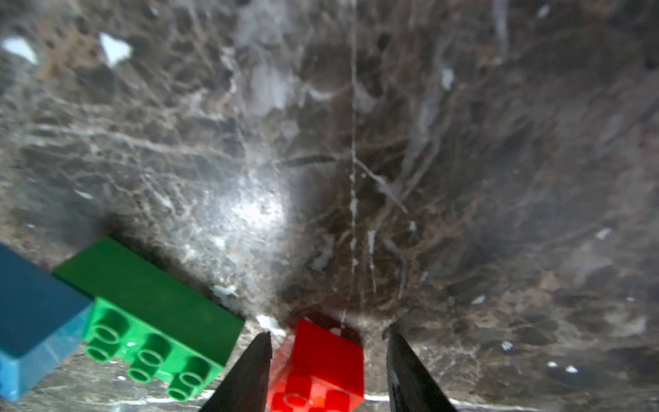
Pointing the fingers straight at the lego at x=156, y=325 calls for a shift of 6 cm left and 2 cm up.
